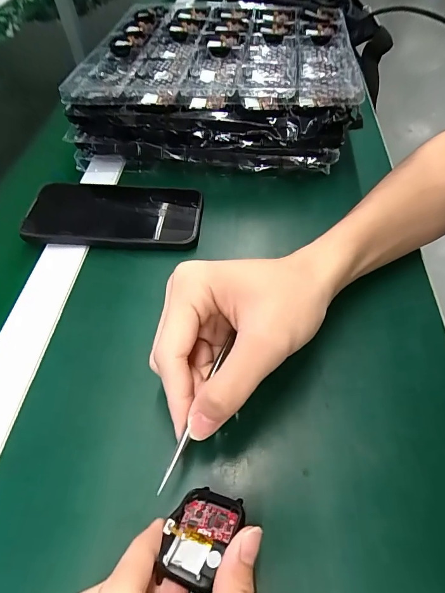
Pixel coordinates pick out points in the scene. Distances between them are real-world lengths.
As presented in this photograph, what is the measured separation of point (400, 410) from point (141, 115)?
0.337 m

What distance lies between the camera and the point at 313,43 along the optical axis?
40.6 centimetres

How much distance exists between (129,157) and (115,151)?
16 mm

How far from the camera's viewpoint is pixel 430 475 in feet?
0.721

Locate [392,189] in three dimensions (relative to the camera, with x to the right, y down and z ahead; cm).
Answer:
(13.3, -8.4, 28.3)

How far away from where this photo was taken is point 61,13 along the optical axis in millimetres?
1249

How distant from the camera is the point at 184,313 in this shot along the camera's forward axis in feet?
0.660

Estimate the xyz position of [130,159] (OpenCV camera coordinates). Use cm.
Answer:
(-10.1, -15.1, 40.0)

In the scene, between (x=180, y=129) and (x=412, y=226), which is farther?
(x=180, y=129)

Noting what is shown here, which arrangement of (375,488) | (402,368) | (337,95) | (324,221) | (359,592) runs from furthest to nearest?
1. (324,221)
2. (337,95)
3. (402,368)
4. (375,488)
5. (359,592)

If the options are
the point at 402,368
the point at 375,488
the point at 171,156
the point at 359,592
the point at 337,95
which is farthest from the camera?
the point at 171,156

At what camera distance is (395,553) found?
205mm

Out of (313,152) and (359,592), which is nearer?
(359,592)

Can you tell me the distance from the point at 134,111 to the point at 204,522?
34.3 centimetres

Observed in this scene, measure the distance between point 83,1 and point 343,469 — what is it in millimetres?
1822

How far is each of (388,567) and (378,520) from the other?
0.073 feet

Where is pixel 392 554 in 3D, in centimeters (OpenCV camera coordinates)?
(9.5, 14.4, 20.5)

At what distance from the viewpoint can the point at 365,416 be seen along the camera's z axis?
0.794 ft

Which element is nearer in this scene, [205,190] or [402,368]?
[402,368]

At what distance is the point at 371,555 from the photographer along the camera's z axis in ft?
0.679

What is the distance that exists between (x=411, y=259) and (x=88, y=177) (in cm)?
34.4

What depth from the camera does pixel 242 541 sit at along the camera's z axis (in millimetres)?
176

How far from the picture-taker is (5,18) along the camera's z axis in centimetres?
105.7
